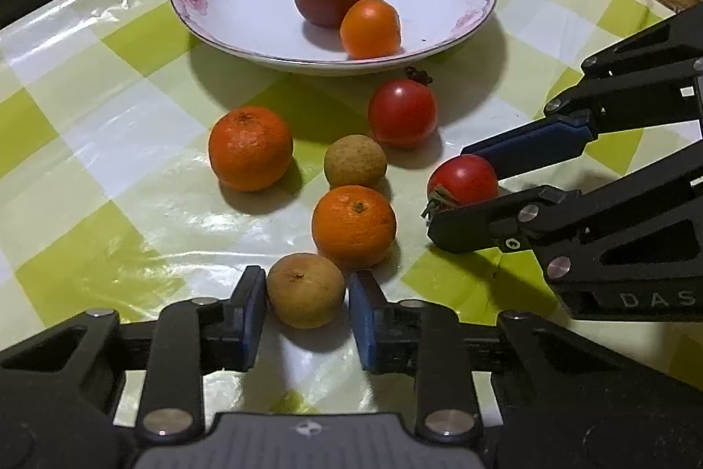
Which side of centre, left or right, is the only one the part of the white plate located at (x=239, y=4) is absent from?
right
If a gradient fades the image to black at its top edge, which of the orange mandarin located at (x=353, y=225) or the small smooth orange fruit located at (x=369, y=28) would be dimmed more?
the small smooth orange fruit
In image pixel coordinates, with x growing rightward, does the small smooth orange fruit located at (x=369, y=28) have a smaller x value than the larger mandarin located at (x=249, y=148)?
no
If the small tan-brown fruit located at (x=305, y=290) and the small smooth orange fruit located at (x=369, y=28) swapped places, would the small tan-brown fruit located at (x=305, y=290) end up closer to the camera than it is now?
no
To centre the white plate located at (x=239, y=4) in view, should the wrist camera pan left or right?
left
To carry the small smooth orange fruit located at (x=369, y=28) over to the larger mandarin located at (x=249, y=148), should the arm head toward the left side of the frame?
yes
